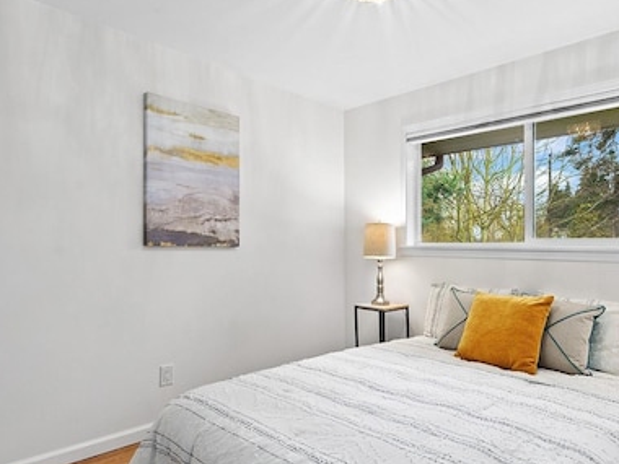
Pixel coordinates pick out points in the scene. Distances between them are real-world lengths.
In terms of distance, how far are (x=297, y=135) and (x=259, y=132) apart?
0.37m

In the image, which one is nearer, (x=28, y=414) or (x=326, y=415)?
(x=326, y=415)

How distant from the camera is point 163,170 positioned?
3078mm

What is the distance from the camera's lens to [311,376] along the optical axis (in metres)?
2.21

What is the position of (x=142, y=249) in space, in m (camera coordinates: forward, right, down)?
(3.01, -0.97, 0.10)

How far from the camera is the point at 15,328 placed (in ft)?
8.37

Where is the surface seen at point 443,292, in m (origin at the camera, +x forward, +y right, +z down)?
(3.13, 0.88, 0.39)

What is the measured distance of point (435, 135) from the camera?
3.61 m

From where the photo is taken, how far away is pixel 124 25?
2.82 m

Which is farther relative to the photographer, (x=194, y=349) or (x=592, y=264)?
(x=194, y=349)

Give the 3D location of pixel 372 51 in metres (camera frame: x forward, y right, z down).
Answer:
(3.00, 0.40, -1.12)

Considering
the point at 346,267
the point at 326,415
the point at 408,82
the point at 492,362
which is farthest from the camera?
the point at 346,267

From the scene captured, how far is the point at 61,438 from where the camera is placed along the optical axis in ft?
8.83

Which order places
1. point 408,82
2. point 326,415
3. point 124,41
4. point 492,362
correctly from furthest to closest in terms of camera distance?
point 408,82 → point 124,41 → point 492,362 → point 326,415

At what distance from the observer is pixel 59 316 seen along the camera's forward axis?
269 cm

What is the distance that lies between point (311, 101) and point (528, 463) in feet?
10.5

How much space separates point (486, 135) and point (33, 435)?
3.19 m

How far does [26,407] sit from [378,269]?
2.32 m

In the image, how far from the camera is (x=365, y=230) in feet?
12.1

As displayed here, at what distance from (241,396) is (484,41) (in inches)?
91.7

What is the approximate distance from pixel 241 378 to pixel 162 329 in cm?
105

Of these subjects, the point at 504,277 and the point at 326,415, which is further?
the point at 504,277

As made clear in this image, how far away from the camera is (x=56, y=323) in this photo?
105 inches
